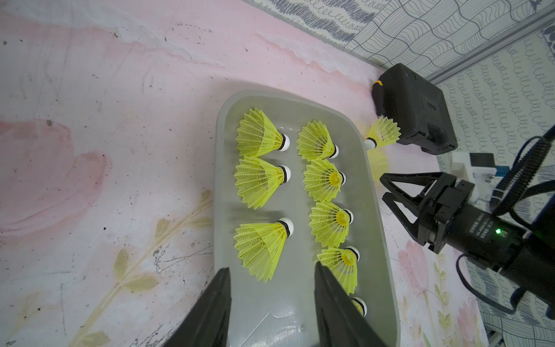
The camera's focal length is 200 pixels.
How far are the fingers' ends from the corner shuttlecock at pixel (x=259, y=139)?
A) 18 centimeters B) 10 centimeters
A
